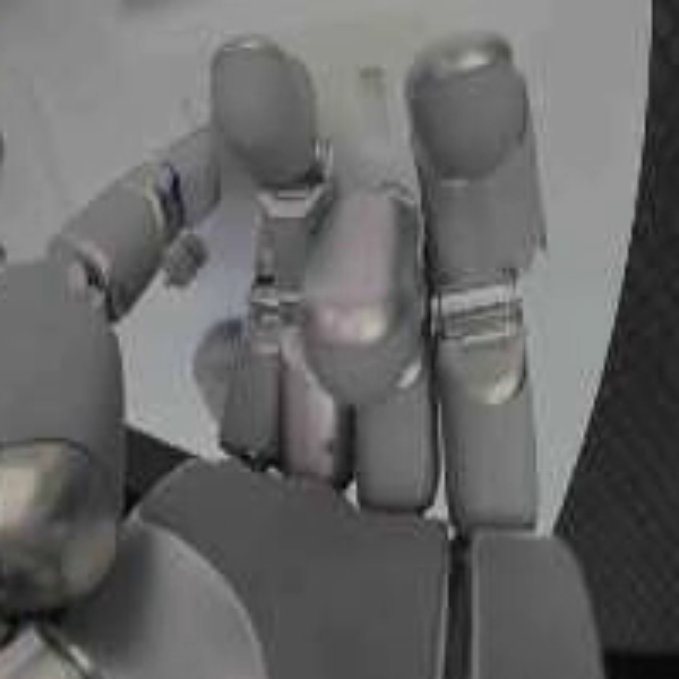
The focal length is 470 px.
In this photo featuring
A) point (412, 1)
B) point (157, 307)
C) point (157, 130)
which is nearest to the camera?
point (412, 1)

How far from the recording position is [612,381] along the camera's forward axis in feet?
0.558

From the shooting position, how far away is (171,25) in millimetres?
129

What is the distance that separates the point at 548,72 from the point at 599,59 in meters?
0.014

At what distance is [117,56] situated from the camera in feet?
0.463

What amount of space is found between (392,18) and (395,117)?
2.2 centimetres

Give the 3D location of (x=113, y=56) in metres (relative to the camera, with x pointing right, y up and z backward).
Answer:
(-0.081, 0.082, -0.142)

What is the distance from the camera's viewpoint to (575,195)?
0.130 meters

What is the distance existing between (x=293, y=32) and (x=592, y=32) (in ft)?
0.272

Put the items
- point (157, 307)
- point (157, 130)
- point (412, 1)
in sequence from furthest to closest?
point (157, 307) → point (157, 130) → point (412, 1)

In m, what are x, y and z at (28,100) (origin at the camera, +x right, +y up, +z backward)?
(-0.135, 0.082, -0.161)

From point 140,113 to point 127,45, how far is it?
2.2cm

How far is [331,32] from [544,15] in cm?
5.8

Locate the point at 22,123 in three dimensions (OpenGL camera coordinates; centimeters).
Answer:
(-14.0, 7.4, -16.3)

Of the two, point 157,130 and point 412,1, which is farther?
point 157,130

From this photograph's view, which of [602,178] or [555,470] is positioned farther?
[555,470]

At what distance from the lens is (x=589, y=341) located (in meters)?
0.158

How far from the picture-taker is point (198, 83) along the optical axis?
138 mm

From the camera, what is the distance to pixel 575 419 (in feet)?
0.589

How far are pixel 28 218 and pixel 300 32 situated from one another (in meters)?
0.172

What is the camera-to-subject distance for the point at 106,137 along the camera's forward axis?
0.542 ft

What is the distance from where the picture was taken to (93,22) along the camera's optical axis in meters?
0.135
